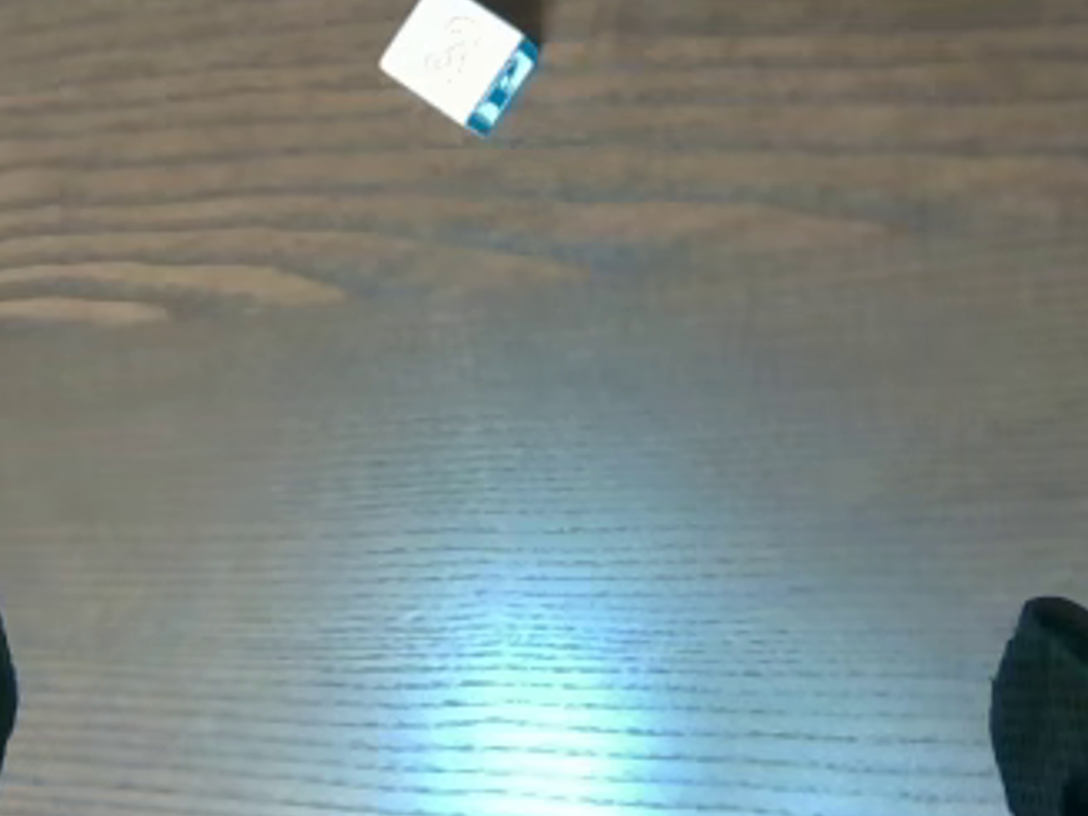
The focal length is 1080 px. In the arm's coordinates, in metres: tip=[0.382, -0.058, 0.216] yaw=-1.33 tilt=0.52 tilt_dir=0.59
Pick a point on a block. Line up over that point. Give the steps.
Block: at (459, 58)
Where the gripper would land: (636, 411)
Gap right in the image ~ -0.047 m
Gap up in the image ~ 0.099 m
Image right, in the arm's axes = (cos(yaw), sin(yaw)) = (cos(-1.33), sin(-1.33)) = (0.238, -0.971)
Image up, in the arm's axes = (-sin(yaw), cos(yaw)) = (0.971, 0.238)
Move = gap right * image right + gap up * image up = -0.047 * (0.238, -0.971) + 0.099 * (0.971, 0.238) = (0.085, 0.069) m
Target = tip + move = (0.382, -0.058) + (0.085, 0.069) = (0.467, 0.011) m
Distance to move = sqrt(0.085**2 + 0.069**2) = 0.109 m
Lined up before the move (within 0.02 m)? 0.109 >= 0.02, so no
